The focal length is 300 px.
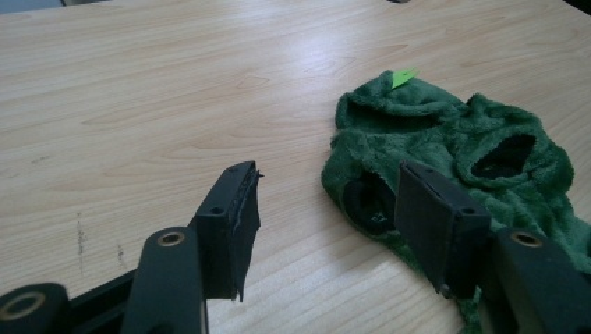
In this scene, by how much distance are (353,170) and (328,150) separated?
0.048 metres

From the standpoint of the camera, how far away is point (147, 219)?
195mm

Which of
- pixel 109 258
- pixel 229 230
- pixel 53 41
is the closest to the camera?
pixel 229 230

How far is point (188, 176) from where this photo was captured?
216mm

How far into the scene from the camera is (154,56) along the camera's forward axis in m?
0.289

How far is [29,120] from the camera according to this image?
23.2 centimetres

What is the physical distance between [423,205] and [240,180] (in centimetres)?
5.2

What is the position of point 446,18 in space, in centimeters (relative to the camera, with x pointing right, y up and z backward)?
(19.2, 19.0, -38.3)

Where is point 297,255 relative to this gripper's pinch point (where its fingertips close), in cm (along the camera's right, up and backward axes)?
(-0.8, -4.8, -7.7)

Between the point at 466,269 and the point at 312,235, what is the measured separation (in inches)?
5.17

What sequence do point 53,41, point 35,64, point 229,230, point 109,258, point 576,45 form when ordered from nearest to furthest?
1. point 229,230
2. point 109,258
3. point 35,64
4. point 53,41
5. point 576,45

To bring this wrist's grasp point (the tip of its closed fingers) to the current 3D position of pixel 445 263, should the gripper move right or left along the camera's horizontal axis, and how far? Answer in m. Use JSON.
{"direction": "right", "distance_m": 0.027}

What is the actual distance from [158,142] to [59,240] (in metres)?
0.089

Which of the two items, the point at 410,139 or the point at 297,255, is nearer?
the point at 297,255

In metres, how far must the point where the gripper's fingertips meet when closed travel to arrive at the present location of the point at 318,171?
0.116

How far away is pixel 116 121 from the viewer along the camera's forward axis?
0.239 m

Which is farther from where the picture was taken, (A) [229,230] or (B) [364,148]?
(B) [364,148]

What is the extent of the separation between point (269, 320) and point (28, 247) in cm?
15.0

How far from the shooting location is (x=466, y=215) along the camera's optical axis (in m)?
0.069

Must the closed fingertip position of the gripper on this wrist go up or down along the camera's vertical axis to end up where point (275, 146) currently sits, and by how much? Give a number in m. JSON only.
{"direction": "up", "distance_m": 0.024}

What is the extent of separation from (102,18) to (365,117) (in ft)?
0.964

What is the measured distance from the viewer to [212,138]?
9.37 inches

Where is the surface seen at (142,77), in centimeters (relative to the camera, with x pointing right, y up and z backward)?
(-13.8, 8.1, -27.1)

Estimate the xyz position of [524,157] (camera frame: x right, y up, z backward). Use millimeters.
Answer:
(160, 7, -209)

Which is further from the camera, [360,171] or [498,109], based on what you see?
[498,109]

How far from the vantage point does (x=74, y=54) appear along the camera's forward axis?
0.919 feet

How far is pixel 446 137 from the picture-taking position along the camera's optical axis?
9.20 inches
